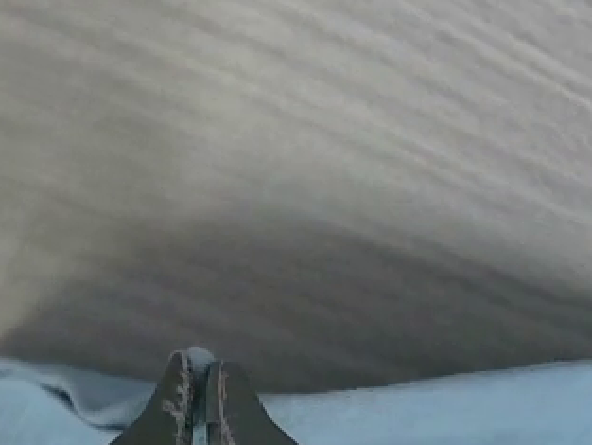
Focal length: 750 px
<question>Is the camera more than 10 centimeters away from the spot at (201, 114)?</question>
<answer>yes</answer>
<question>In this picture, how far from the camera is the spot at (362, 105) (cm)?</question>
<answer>Its depth is about 24.1 centimeters.</answer>
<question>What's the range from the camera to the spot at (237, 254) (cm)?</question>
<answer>Approximately 23.9 centimeters.</answer>
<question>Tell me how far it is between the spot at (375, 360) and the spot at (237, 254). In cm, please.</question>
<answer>It's about 6.4 centimeters.</answer>
